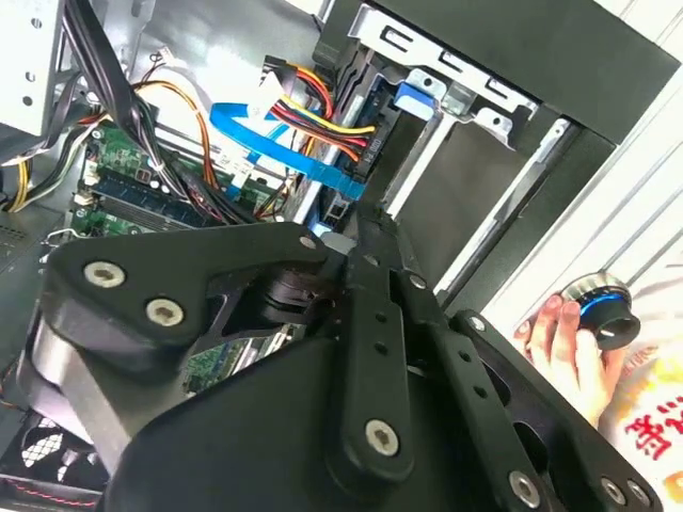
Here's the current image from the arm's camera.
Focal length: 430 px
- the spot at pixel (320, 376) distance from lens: 0.08 metres
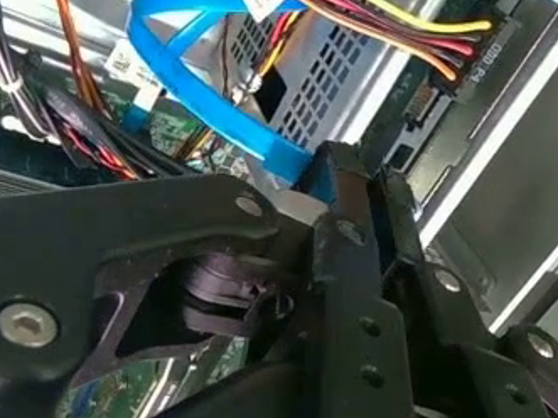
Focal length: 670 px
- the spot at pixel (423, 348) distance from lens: 0.11 metres
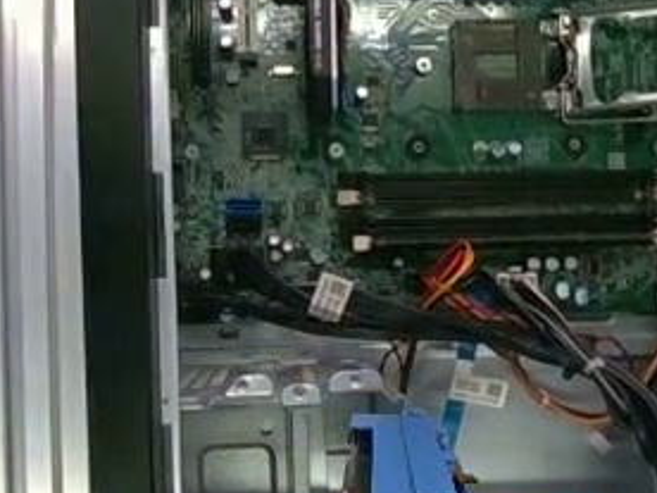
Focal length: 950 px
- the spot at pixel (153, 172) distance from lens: 0.29 metres
